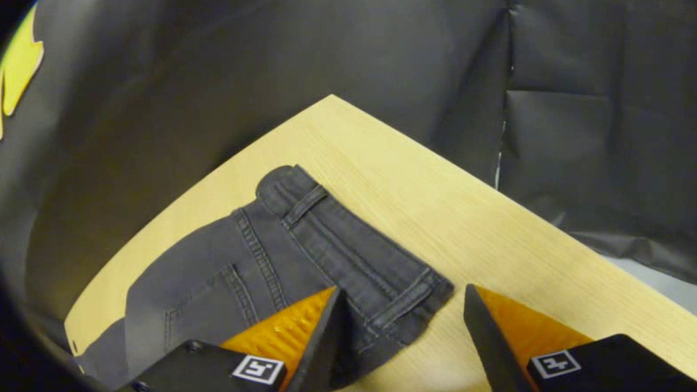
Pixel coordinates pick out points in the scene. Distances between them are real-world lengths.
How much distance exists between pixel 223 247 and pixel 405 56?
406 mm

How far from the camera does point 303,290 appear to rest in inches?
7.35

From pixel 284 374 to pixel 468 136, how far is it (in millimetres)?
594

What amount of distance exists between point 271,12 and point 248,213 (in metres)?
0.306

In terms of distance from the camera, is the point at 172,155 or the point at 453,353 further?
the point at 172,155

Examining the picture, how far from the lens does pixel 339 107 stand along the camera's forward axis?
395 mm

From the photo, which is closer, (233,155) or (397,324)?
(397,324)

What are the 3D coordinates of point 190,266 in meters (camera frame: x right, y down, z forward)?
(-0.154, 0.077, 0.235)

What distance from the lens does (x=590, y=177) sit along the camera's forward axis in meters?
0.505

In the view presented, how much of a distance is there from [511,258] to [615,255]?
0.883m

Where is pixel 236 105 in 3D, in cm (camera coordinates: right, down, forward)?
(-17.1, -14.5, 37.7)

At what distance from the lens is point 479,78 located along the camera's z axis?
1.508 feet

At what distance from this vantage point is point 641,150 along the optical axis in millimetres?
350

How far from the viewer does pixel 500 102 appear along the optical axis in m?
0.525

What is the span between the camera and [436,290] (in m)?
0.154

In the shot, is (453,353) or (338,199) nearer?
(453,353)

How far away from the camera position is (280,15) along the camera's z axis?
316mm

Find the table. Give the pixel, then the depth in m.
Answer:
(539, 250), 0.147 m
